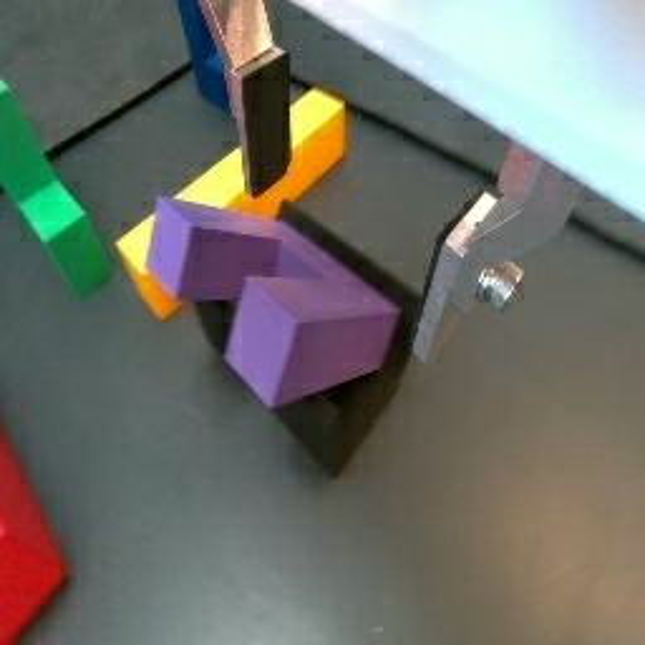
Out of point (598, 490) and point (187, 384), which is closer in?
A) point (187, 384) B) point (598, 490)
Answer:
B) point (598, 490)
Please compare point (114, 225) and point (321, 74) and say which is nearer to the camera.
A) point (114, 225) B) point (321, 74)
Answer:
A) point (114, 225)
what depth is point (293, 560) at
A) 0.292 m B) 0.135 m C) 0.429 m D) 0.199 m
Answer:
D) 0.199 m
